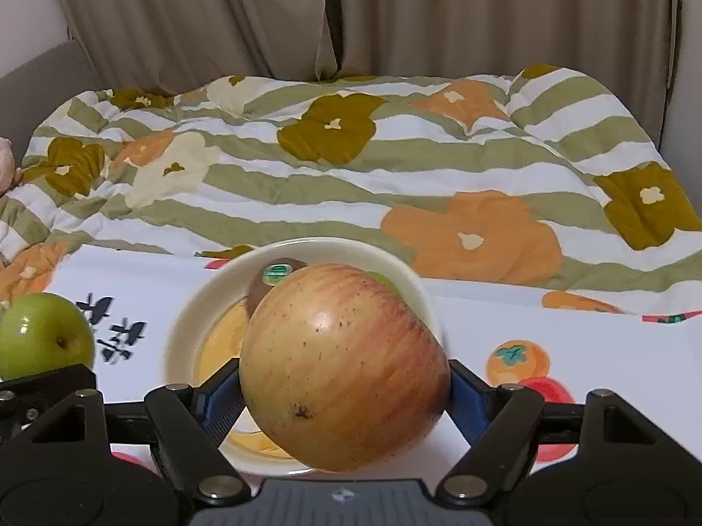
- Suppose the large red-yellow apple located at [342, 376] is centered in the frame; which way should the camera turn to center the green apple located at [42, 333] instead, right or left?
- left
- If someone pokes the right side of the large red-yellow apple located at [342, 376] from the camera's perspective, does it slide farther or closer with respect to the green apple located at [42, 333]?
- closer
